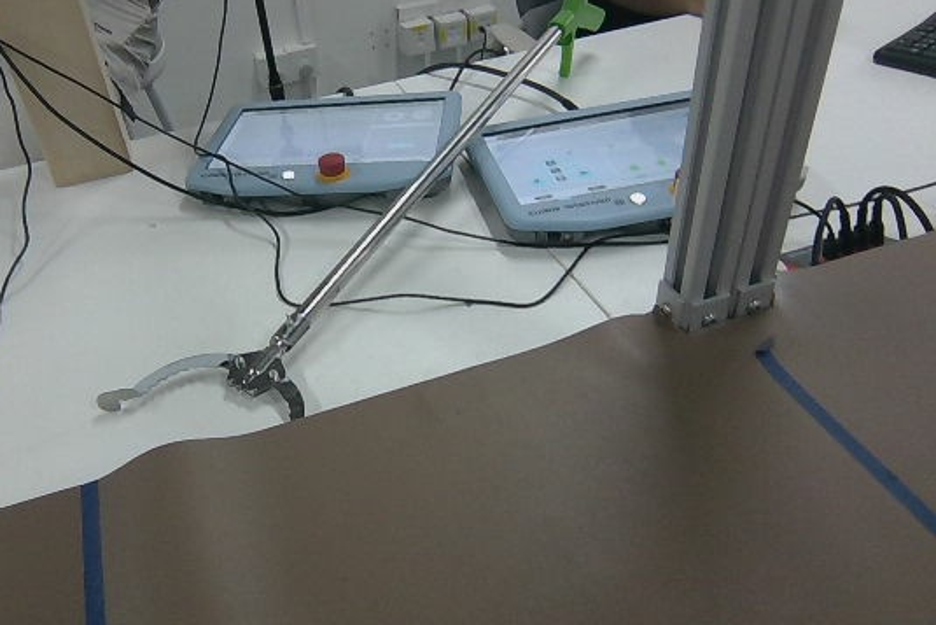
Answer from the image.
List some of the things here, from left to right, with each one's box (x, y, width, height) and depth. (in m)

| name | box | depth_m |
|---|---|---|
| white power socket | [397, 18, 40, 38] | 2.325 |
| white power socket | [432, 11, 35, 38] | 2.336 |
| white power socket | [464, 4, 35, 38] | 2.351 |

